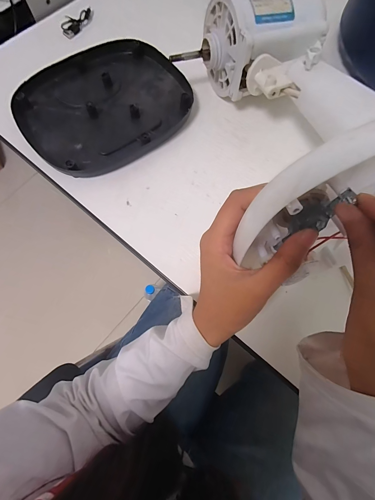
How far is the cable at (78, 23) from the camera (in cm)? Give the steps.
Opposite edges: (89, 7), (63, 34)
True size ≈ 6.2 cm
Apparent size = √((89 - 63)² + (34 - 7)²) = 37 px
Focal length ≈ 240 px
Distance from the camera = focal length × true size / apparent size = 240 × 6.2 / 37 = 40.2 cm
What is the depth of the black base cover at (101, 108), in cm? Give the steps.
Opposite edges: (31, 146), (177, 68)
True size ≈ 23.0 cm
Apparent size = √((177 - 31)² + (146 - 68)²) = 166 px
Distance from the camera = focal length × true size / apparent size = 240 × 23.0 / 166 = 33.3 cm
